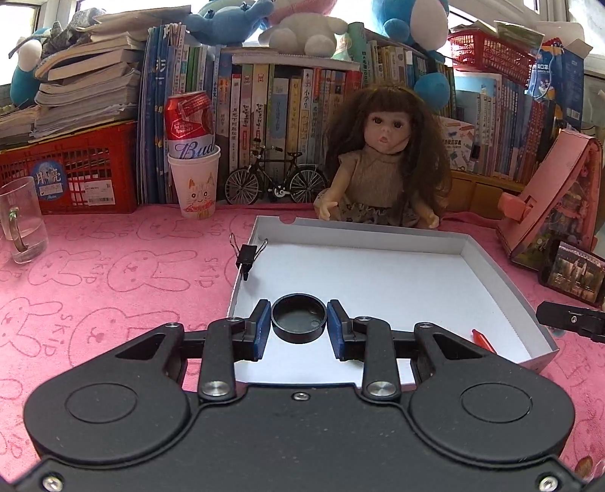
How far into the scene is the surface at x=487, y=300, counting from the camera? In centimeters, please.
28.5 cm, roughly.
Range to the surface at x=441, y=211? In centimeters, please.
Around 44.5 cm.
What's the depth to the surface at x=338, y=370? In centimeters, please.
I'd estimate 20.0 cm.
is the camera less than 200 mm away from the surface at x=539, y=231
No.
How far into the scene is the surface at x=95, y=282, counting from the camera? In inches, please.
Around 9.8 in.
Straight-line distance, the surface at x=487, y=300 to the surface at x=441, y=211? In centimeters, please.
roughly 20.3 cm
